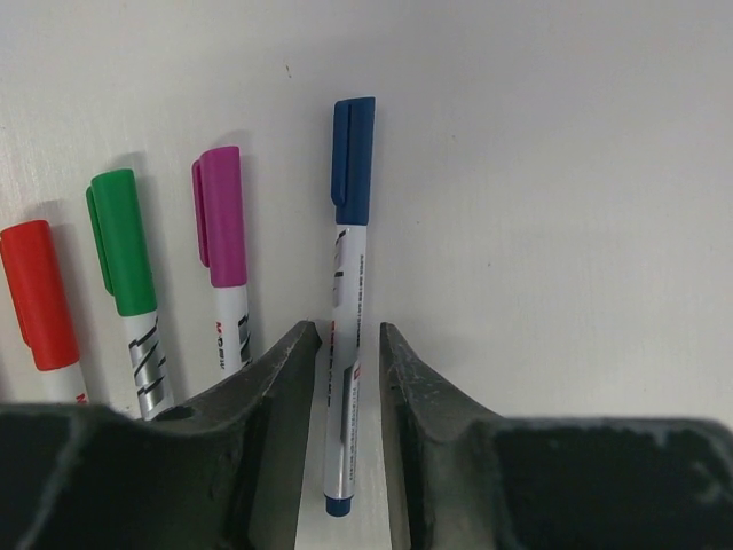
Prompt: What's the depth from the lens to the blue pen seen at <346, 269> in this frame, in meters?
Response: Approx. 0.15 m.

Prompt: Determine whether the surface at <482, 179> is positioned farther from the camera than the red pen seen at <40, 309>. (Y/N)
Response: Y.

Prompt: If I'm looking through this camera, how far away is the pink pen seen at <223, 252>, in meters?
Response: Approx. 0.14 m.

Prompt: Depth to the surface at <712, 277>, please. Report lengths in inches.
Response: Approx. 7 in.

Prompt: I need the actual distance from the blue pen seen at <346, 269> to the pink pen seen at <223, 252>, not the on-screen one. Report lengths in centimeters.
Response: Approx. 4 cm.

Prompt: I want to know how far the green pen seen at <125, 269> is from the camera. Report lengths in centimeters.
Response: Approx. 13 cm.

